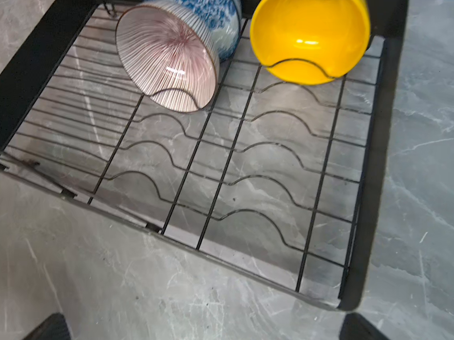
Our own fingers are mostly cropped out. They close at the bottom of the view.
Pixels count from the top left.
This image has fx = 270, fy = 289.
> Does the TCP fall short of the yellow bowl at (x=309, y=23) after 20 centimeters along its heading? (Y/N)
Y
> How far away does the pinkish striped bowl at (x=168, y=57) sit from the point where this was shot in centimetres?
31.9 centimeters
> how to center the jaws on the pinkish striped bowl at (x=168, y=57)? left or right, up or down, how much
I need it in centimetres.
4.3 centimeters left and 5.9 centimeters up
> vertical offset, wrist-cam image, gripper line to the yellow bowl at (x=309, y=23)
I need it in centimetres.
9.3 centimeters up
